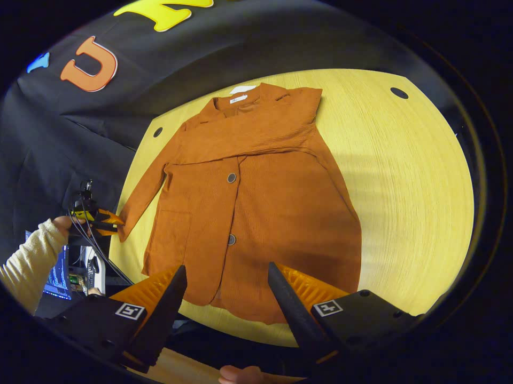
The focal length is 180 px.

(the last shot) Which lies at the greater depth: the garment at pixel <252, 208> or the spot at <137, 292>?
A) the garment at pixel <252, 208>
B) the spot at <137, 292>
A) the garment at pixel <252, 208>
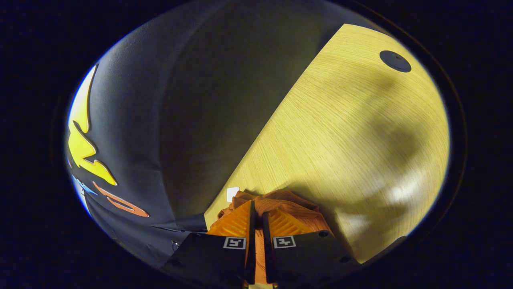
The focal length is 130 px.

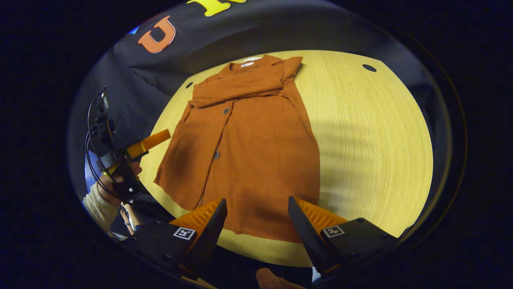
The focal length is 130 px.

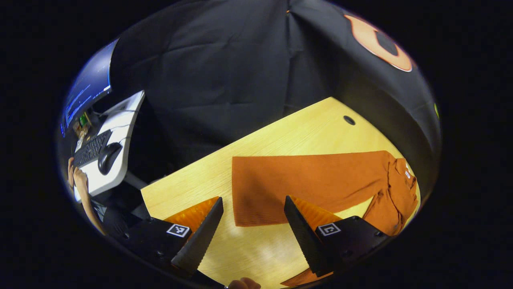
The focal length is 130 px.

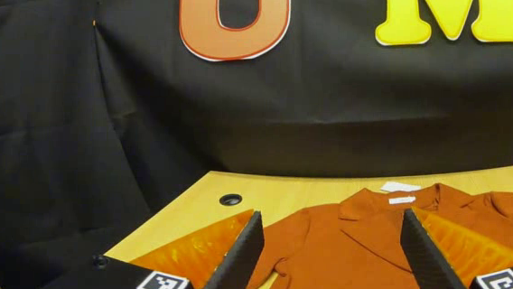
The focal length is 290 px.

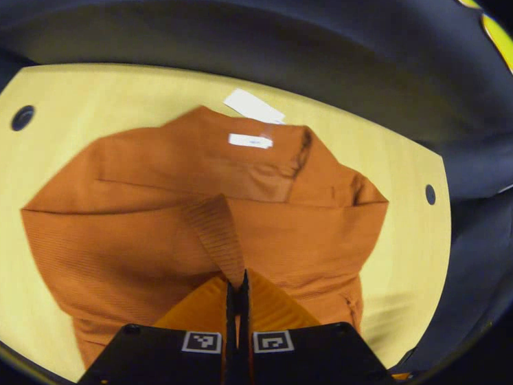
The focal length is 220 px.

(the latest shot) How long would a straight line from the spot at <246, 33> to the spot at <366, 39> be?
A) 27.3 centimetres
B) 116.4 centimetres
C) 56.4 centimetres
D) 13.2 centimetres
D) 13.2 centimetres
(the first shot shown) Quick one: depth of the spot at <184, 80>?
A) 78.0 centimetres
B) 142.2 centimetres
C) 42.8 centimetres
C) 42.8 centimetres
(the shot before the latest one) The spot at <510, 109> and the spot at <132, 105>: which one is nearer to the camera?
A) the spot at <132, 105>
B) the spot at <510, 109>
B) the spot at <510, 109>
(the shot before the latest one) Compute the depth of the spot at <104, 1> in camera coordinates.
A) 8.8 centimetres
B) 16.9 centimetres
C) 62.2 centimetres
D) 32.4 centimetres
C) 62.2 centimetres
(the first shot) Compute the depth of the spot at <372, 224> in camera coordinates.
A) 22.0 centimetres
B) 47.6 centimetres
A) 22.0 centimetres
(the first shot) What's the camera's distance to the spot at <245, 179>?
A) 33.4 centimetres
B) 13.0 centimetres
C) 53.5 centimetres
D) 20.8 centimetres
A) 33.4 centimetres
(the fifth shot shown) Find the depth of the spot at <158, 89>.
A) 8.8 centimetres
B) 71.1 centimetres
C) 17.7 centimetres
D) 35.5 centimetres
B) 71.1 centimetres
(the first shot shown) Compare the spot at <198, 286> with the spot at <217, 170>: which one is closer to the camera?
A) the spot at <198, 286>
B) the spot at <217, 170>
A) the spot at <198, 286>
